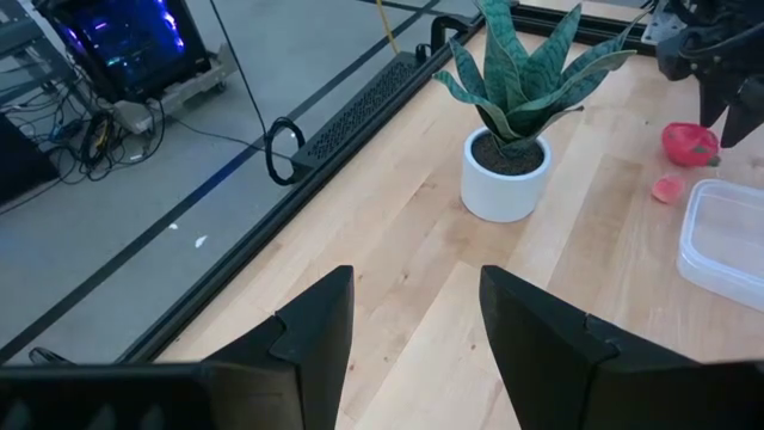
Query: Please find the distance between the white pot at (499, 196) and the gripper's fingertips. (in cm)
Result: About 33.9cm.
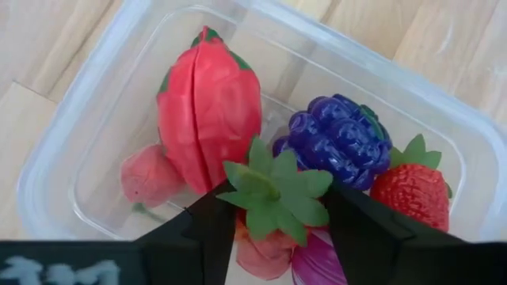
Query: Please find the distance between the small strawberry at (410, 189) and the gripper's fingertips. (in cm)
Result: About 5.4cm.
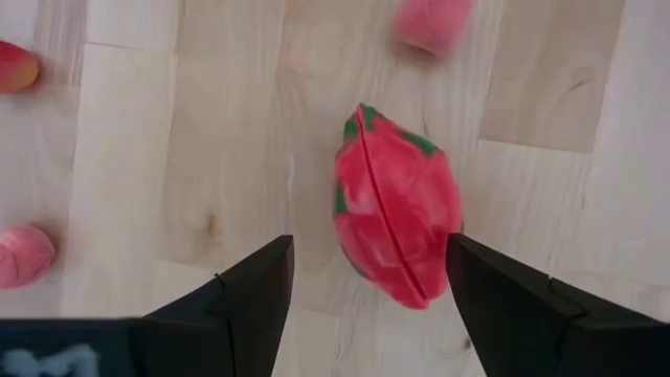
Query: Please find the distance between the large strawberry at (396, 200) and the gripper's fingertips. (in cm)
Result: About 1.8cm.
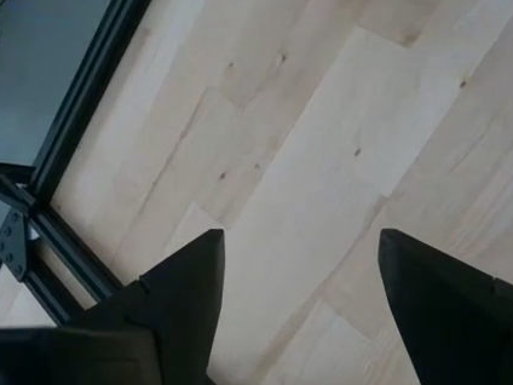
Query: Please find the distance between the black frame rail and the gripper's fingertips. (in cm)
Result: About 43.3cm.
